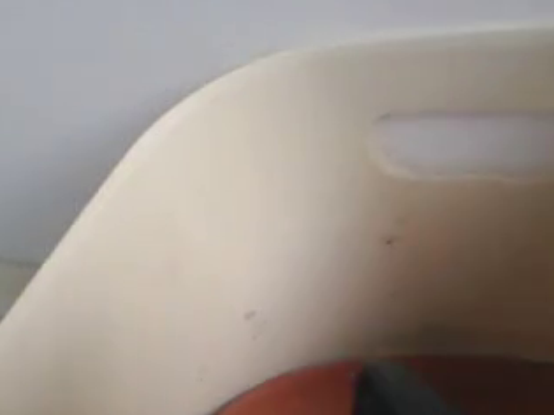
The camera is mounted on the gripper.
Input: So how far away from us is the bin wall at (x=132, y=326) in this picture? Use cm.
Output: 25.5 cm
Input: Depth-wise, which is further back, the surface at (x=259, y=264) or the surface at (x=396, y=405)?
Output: The surface at (x=259, y=264)
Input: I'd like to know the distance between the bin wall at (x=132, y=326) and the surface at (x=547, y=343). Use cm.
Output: 13.7 cm
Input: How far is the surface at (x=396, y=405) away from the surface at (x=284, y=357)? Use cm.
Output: 20.4 cm
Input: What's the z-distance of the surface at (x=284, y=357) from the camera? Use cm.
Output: 30.7 cm
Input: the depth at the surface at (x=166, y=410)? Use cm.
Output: 26.7 cm
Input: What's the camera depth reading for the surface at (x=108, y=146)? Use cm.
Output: 33.6 cm
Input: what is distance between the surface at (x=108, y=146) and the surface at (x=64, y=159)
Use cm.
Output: 3.2 cm
